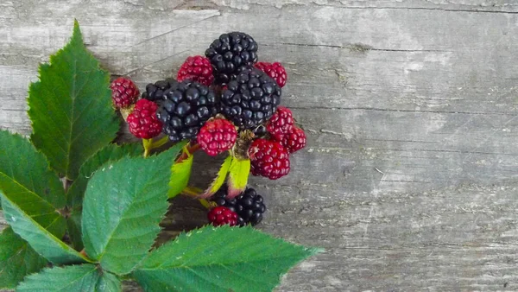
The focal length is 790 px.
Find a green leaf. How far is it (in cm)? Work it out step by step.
Location: (71, 108)
Endpoints: (69, 179), (76, 22)
Apparent size = sqrt((76 - 69)^2 + (179 - 22)^2) = 157 px
Real size ≈ 5.6 cm
Distance from the camera = focal length * real size / apparent size = 790 * 5.6 / 157 = 28.2 cm
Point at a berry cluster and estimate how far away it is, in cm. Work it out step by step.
Location: (221, 115)
Endpoints: (121, 77), (288, 167)
Apparent size = sqrt((288 - 121)^2 + (167 - 77)^2) = 190 px
Real size ≈ 6.4 cm
Distance from the camera = focal length * real size / apparent size = 790 * 6.4 / 190 = 26.6 cm
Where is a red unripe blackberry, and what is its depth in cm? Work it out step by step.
Location: (268, 159)
Endpoints: (251, 144), (287, 174)
Apparent size = sqrt((287 - 251)^2 + (174 - 144)^2) = 47 px
Real size ≈ 1.6 cm
Distance from the camera = focal length * real size / apparent size = 790 * 1.6 / 47 = 26.9 cm
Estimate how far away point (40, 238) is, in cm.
25.5
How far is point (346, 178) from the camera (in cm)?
30.9
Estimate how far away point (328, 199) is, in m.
0.31
